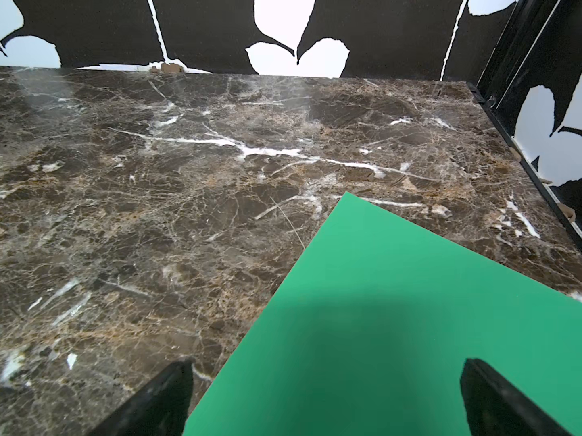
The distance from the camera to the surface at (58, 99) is 0.318m.
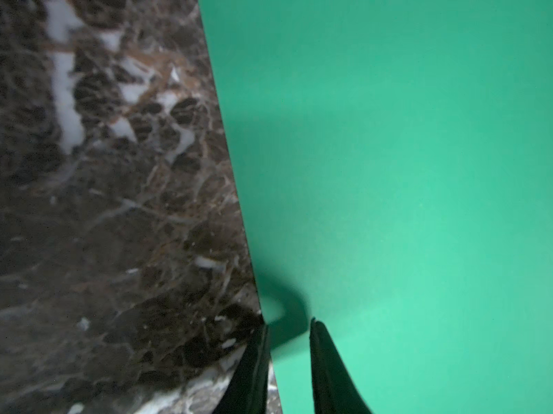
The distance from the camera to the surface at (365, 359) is 0.106m.
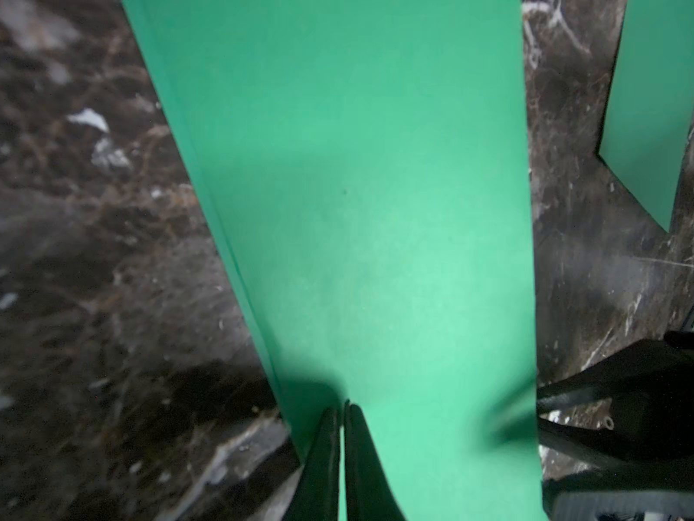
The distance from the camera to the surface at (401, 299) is 0.096m.
